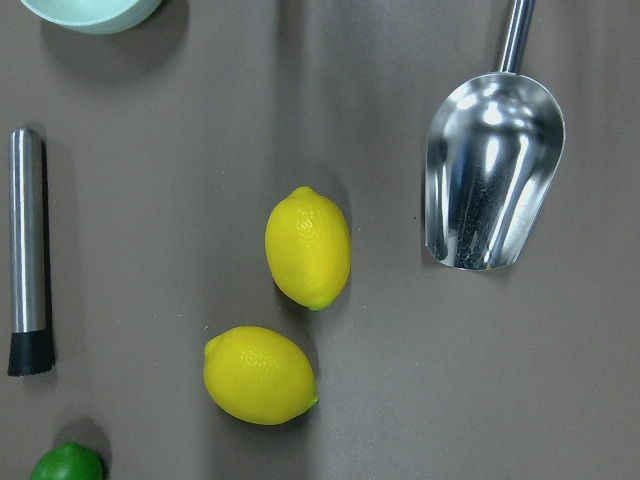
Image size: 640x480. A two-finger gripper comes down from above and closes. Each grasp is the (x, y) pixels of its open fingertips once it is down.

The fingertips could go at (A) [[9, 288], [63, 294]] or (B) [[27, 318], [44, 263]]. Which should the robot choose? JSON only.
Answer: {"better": "A", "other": "too_narrow"}

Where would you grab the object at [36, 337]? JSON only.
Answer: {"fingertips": [[3, 240], [63, 237]]}

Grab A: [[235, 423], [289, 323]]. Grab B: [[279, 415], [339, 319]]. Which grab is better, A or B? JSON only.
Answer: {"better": "A", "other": "finger_hits_object"}

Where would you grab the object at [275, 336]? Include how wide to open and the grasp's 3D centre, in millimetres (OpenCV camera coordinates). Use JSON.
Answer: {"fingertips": [[240, 422], [281, 321]], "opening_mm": 85, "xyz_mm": [-47, 103, 357]}

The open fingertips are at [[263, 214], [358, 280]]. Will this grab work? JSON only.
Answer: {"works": true}

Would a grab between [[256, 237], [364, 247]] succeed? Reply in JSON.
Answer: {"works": true}

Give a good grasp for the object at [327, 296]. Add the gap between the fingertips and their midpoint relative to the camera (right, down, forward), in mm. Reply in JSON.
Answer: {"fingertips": [[255, 246], [364, 248]], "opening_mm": 84, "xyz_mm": [-9, 7, 356]}

